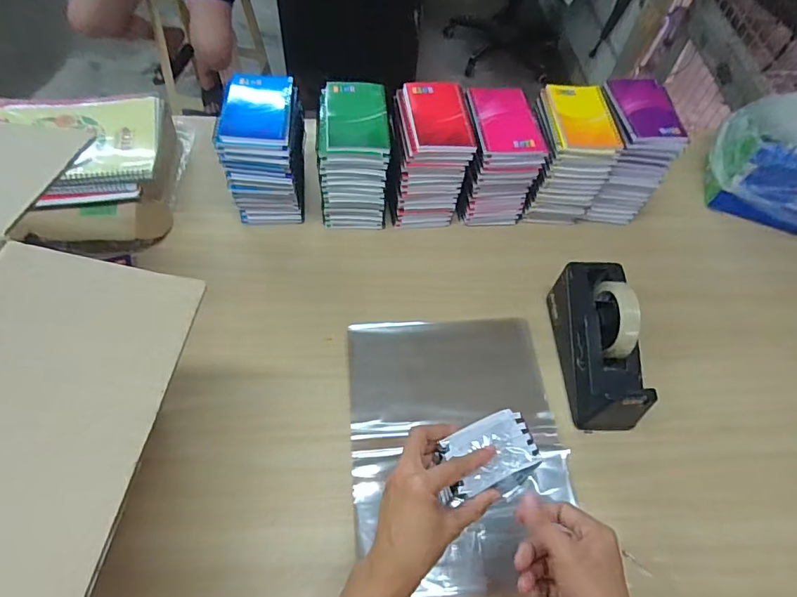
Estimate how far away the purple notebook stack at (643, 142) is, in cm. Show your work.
Edge pixels: (649, 79), (626, 224)
Actual size ≈ 23.0 cm
Apparent size = √((649 − 626)² + (224 − 79)²) = 147 px
Focal length ≈ 470 px
Distance from the camera = focal length × actual size ÷ apparent size = 470 × 23.0 ÷ 147 = 73.5 cm
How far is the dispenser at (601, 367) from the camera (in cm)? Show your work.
Edge pixels: (583, 261), (620, 430)
Actual size ≈ 21.8 cm
Apparent size = √((620 − 583)² + (430 − 261)²) = 173 px
Distance from the camera = focal length × actual size ÷ apparent size = 470 × 21.8 ÷ 173 = 59.2 cm
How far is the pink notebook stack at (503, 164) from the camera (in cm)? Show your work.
Edge pixels: (508, 88), (501, 225)
Actual size ≈ 21.1 cm
Apparent size = √((508 − 501)² + (225 − 88)²) = 137 px
Distance from the camera = focal length × actual size ÷ apparent size = 470 × 21.1 ÷ 137 = 72.4 cm
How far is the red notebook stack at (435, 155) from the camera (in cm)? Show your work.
Edge pixels: (436, 81), (435, 227)
Actual size ≈ 22.0 cm
Apparent size = √((436 − 435)² + (227 − 81)²) = 146 px
Distance from the camera = focal length × actual size ÷ apparent size = 470 × 22.0 ÷ 146 = 70.8 cm
